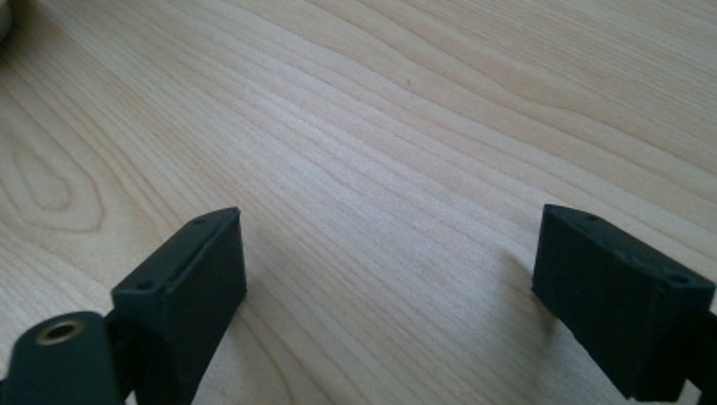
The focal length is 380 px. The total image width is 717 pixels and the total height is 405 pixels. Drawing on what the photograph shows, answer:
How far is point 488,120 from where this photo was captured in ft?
0.534

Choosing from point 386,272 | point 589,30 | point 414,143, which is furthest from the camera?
point 589,30

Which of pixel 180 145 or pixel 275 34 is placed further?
pixel 275 34

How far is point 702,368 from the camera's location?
63 millimetres

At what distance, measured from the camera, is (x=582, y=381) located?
11.9cm

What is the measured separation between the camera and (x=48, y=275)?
0.134 m

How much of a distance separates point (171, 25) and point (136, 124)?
6.1 centimetres

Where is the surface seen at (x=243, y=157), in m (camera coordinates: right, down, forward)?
(-0.047, -0.018, 0.156)

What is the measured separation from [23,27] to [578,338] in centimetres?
26.7

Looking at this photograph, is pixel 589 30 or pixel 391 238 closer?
pixel 391 238

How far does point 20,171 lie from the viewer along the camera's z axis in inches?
6.05

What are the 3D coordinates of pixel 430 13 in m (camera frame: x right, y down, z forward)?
(0.037, -0.096, 0.192)

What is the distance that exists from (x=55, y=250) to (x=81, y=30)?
0.386 ft

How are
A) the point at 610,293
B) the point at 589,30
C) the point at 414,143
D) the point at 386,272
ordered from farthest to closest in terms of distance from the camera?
the point at 589,30, the point at 414,143, the point at 386,272, the point at 610,293

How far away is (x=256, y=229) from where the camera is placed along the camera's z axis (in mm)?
143

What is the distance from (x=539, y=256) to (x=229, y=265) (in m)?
0.078

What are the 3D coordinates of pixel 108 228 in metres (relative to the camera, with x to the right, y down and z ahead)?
(-0.094, 0.010, 0.143)

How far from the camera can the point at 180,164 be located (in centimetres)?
15.4

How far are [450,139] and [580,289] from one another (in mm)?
89

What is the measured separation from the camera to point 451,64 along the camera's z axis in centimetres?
17.7

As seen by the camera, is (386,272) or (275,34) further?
(275,34)

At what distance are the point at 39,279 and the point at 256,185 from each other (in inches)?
3.22

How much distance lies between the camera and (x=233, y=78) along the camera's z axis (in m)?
0.174
